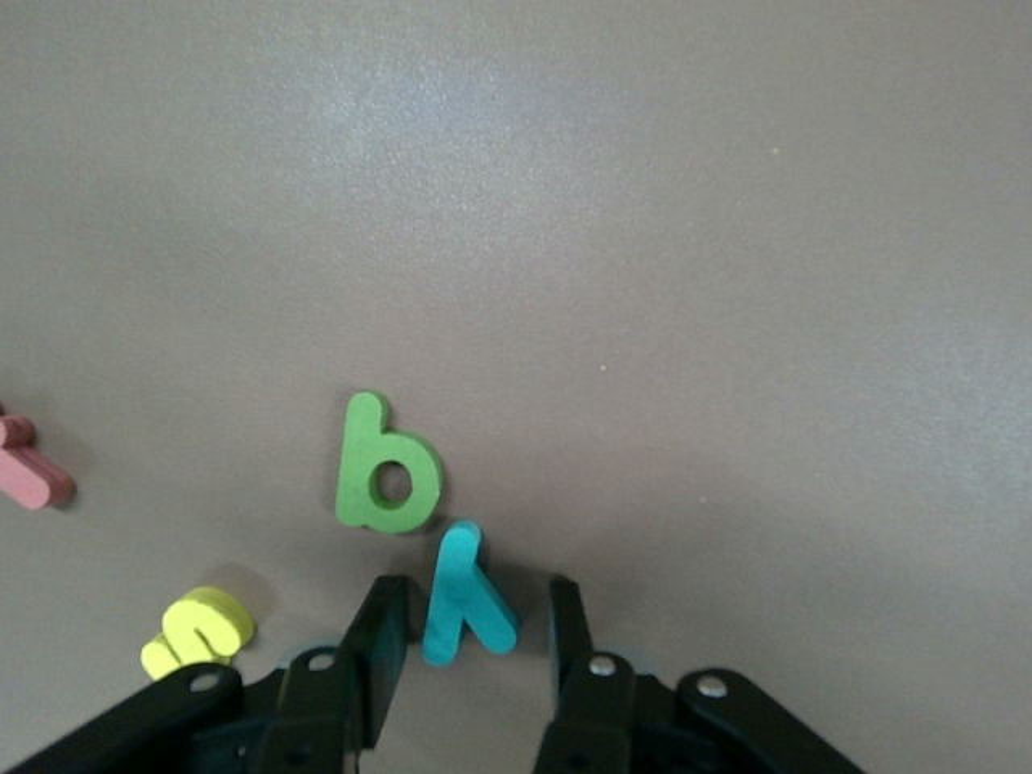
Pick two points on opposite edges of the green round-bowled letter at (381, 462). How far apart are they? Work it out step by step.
Actual span ≈ 2.4 cm
Opposite edges: (342, 458), (443, 469)
Apparent span = √((443 − 342)² + (469 − 458)²) = 102 px
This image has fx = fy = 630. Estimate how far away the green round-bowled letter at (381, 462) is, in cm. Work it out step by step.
Depth = focal length × actual span / apparent span = 630 × 2.4 / 102 = 14.8 cm
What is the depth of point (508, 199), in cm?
15.1
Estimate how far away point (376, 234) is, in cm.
15.2
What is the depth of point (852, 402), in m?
0.152
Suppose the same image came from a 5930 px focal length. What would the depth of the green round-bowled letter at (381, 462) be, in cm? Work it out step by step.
Depth = focal length × actual span / apparent span = 5930 × 2.4 / 102 = 139.5 cm
